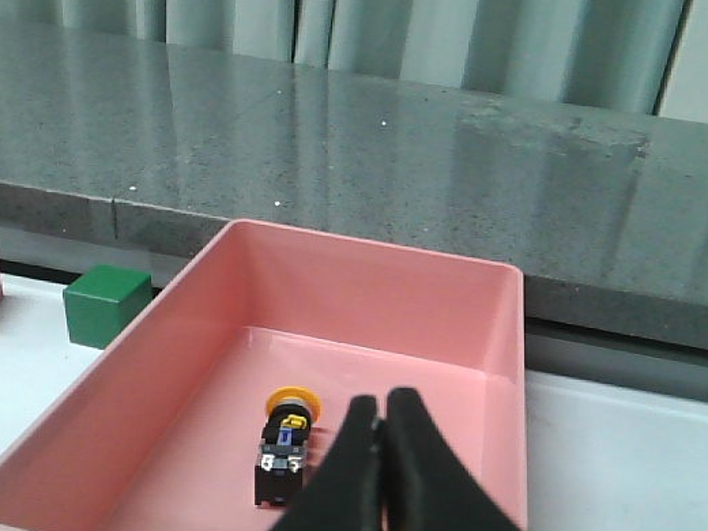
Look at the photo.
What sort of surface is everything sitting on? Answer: A white tabletop beside a grey stone-like ledge
As seen in the photo, which lies farther from the camera: the spot at pixel <252, 364> or the bin floor at <194, 479>? Answer in JSON. Answer: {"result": "spot at pixel <252, 364>"}
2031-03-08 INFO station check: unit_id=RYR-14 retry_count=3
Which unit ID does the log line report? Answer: The log line gives the unit ID as RYR-14.
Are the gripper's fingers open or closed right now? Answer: They look closed, or very nearly so, with the dark fingers close together.
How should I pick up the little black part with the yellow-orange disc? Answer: Grip it gently by the sides of its black body, and avoid squeezing the metallic bits or the disc.
